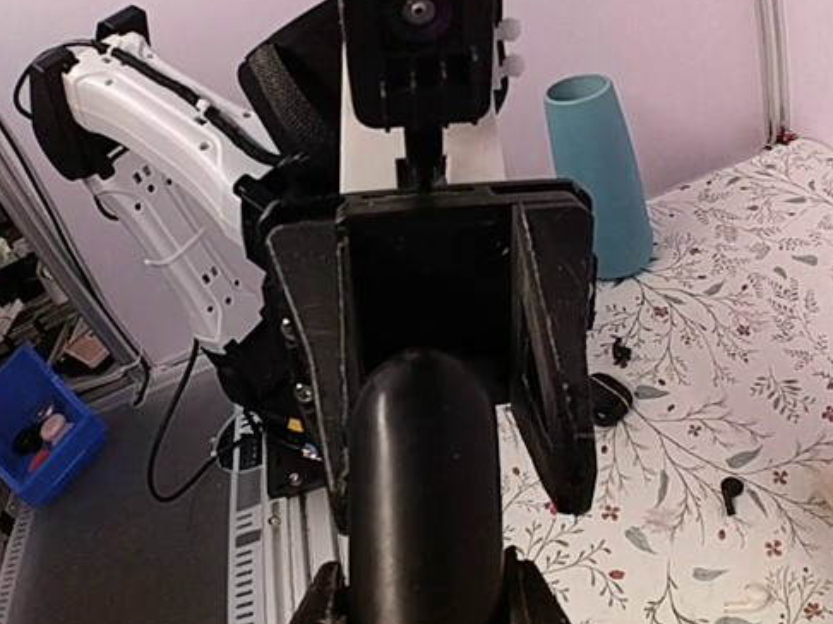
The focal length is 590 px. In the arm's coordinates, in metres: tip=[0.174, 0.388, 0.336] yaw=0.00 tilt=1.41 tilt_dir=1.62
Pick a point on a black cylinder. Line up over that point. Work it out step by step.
Black cylinder: at (425, 566)
Where the gripper would land: (429, 587)
Gap right in the image ≈ 0.007 m
Gap up in the image ≈ -0.008 m (measured in the arm's xy plane; from this camera angle, the point appears above the landing spot)
Image right, in the arm's axes = (cos(yaw), sin(yaw)) = (cos(0.00), sin(0.00)) = (1.000, 0.000)
Image up, in the arm's axes = (-sin(yaw), cos(yaw)) = (0.000, 1.000)
Move = gap right * image right + gap up * image up = 0.007 * (1.000, 0.000) + (-0.008) * (0.000, 1.000) = (0.007, -0.008) m
Target = tip + move = (0.174, 0.388) + (0.007, -0.008) = (0.181, 0.380) m
Length of the move = sqrt(0.007^2 + (-0.008)^2) = 0.011 m
Lined up to begin with (within 0.02 m)? 0.011 < 0.02, so yes
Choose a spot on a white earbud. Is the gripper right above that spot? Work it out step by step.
White earbud: at (756, 595)
Where the gripper would land: (429, 587)
Gap right in the image ≈ 0.133 m
Gap up in the image ≈ 0.091 m
Image right, in the arm's axes = (cos(yaw), sin(yaw)) = (cos(0.00), sin(0.00)) = (1.000, 0.000)
Image up, in the arm's axes = (-sin(yaw), cos(yaw)) = (0.000, 1.000)
Move = gap right * image right + gap up * image up = 0.133 * (1.000, 0.000) + 0.091 * (0.000, 1.000) = (0.133, 0.091) m
Target = tip + move = (0.174, 0.388) + (0.133, 0.091) = (0.307, 0.479) m
Length of the move = sqrt(0.133^2 + 0.091^2) = 0.161 m
Lined up (within 0.02 m)? 0.161 >= 0.02, so no
